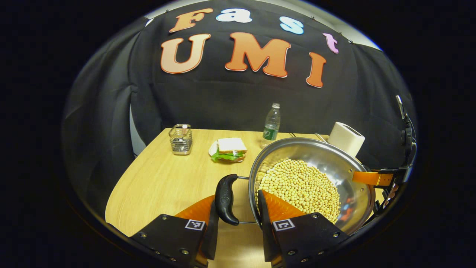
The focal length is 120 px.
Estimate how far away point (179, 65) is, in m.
0.512
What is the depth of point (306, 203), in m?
0.162
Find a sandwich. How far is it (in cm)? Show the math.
Pixel: (228, 147)
Opposite edges: (209, 150), (247, 150)
Span in pixels = 247 - 209 = 38 px
Actual span ≈ 15.0 cm
Depth = focal length × actual span / span in pixels = 120 × 15.0 / 38 = 47.4 cm
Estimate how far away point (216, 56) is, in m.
0.501
